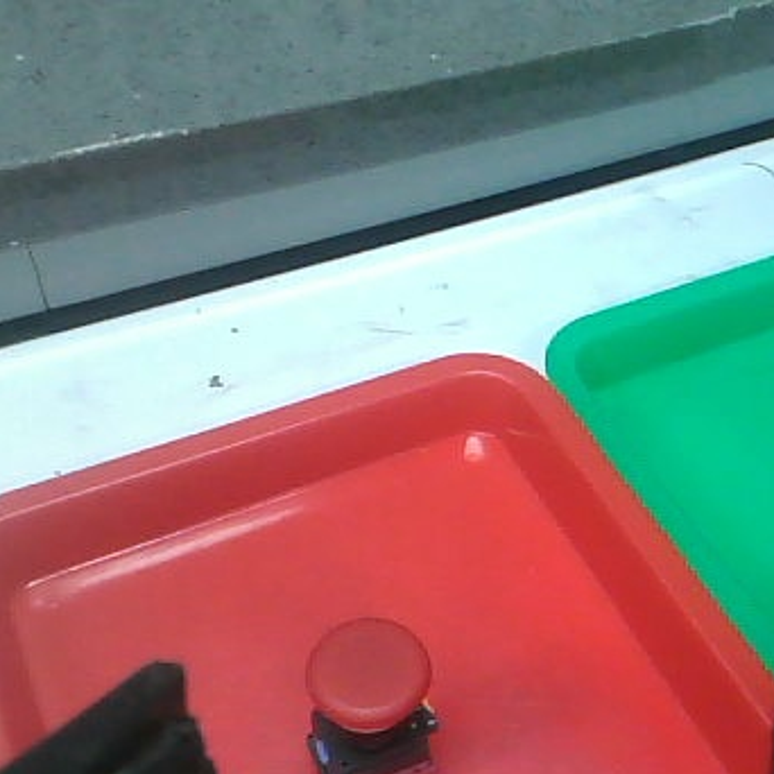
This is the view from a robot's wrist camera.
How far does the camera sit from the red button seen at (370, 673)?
The camera is 338 millimetres from the red button seen at (370, 673).
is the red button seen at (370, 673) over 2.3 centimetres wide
yes
